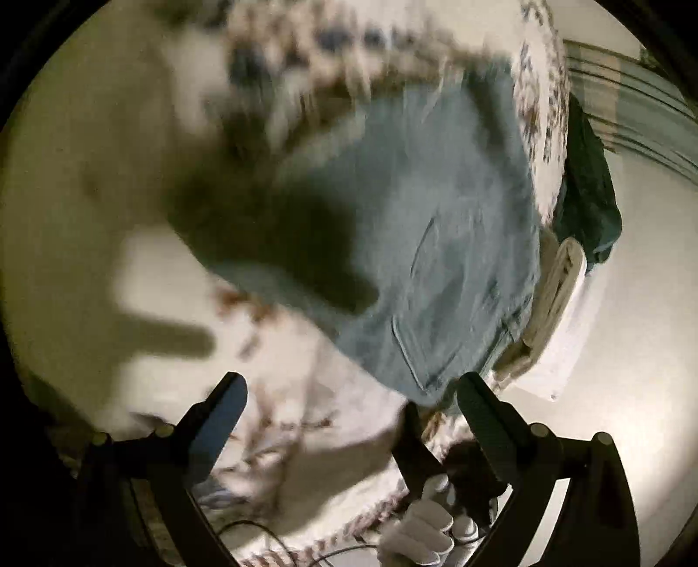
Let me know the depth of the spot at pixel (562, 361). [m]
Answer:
Roughly 1.355 metres.
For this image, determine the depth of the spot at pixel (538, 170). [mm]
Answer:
Roughly 426 millimetres.
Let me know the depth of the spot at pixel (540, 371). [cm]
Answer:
Roughly 147.5 centimetres.
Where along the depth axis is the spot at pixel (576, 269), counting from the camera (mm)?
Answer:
Roughly 321 millimetres.
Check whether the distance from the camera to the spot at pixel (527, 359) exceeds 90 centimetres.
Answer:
No.
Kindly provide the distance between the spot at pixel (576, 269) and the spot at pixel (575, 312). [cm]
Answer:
Roughly 146.9 centimetres.
